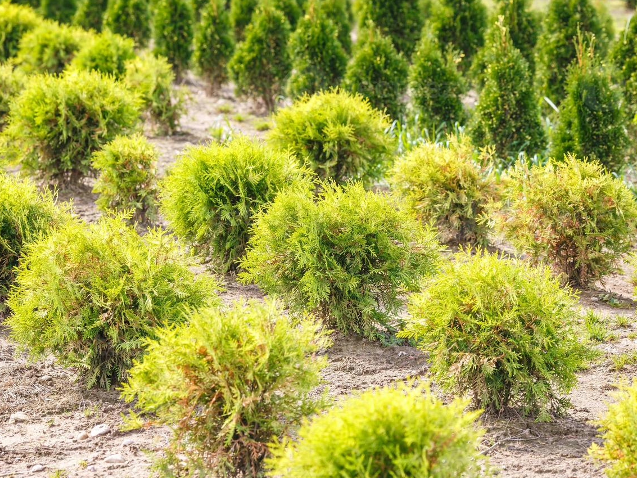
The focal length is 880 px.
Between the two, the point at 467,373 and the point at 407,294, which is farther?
the point at 407,294

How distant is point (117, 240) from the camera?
16.1 feet

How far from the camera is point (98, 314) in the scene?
15.6ft

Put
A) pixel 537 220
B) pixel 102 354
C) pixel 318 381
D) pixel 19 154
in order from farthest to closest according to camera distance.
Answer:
1. pixel 19 154
2. pixel 537 220
3. pixel 102 354
4. pixel 318 381

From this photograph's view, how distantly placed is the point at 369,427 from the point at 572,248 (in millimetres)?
3338

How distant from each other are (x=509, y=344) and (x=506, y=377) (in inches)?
8.1

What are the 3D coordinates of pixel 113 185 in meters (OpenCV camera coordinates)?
(-1.62, -0.42, 6.99)

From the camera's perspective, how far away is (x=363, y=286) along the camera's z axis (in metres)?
5.23

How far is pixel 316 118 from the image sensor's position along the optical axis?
7.07m

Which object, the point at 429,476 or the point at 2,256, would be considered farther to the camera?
the point at 2,256

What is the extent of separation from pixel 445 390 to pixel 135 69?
603 cm

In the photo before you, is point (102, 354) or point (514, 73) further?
point (514, 73)

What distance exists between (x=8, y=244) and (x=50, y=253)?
998mm

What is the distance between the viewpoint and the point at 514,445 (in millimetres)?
4242

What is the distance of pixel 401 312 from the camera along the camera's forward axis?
5.63 meters

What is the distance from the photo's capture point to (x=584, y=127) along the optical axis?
24.2 ft

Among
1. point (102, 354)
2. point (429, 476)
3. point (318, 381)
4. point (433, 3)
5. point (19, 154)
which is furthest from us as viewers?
point (433, 3)

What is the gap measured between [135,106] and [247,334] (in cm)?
512

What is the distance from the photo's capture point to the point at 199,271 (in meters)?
6.55

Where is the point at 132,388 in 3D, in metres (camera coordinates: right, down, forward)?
(-0.81, 0.65, 3.85)

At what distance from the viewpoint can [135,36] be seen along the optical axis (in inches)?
518

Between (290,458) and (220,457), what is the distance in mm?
698

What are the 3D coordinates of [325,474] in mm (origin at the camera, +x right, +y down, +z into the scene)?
(25, 801, 2989)
